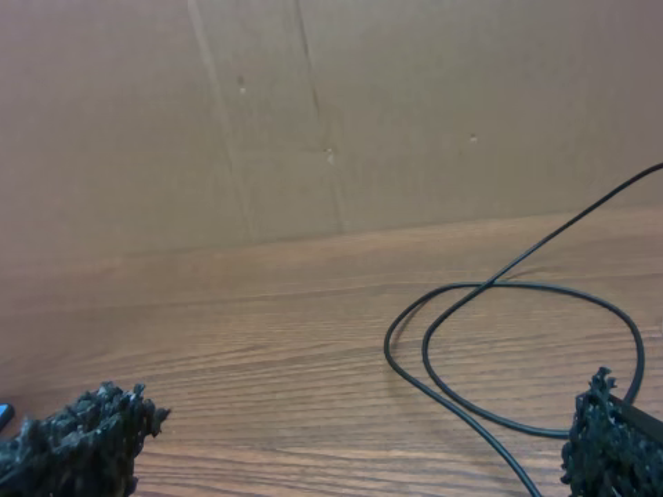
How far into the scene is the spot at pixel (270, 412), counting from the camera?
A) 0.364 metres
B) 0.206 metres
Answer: A) 0.364 metres
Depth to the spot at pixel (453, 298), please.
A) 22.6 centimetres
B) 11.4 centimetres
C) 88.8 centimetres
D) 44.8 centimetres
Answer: D) 44.8 centimetres
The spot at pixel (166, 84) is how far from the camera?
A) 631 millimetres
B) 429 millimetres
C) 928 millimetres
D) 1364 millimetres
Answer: A) 631 millimetres
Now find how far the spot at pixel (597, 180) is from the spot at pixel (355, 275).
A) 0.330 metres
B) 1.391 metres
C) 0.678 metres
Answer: A) 0.330 metres
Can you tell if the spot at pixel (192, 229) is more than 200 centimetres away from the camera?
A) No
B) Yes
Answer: A) No
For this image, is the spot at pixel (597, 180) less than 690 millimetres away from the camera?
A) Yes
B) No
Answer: A) Yes
